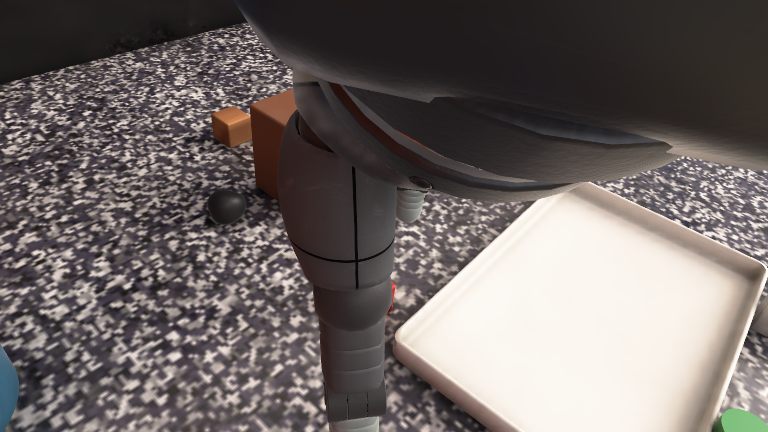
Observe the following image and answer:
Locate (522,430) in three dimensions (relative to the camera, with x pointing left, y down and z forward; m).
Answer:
(-0.070, 0.108, 0.265)

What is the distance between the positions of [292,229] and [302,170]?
17mm

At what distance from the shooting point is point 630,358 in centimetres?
32.3

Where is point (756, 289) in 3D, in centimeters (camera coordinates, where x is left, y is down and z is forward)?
(-25.7, 5.1, 36.4)

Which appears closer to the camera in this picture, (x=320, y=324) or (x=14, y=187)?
(x=320, y=324)

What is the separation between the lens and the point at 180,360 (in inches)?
11.71

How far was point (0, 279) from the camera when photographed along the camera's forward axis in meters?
0.330

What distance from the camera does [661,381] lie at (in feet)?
1.025

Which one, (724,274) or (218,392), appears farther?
(724,274)

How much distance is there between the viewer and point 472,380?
0.989ft

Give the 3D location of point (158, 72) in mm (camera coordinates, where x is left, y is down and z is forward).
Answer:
(239, -152, 558)

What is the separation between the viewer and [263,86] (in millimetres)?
556

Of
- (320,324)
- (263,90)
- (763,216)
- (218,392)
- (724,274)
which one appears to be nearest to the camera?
(320,324)

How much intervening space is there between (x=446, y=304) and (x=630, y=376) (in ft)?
0.381

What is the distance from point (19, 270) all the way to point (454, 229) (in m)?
0.296

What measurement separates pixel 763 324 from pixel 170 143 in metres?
0.470

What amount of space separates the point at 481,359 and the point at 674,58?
11.57 inches

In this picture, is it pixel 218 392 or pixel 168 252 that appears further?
pixel 168 252

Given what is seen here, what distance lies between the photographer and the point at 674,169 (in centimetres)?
50.3

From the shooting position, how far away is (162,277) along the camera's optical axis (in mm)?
343

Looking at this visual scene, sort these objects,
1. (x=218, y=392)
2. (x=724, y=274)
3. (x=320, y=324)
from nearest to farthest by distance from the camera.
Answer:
(x=320, y=324) → (x=218, y=392) → (x=724, y=274)

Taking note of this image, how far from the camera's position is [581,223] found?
42.1 cm

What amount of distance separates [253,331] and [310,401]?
0.059 m
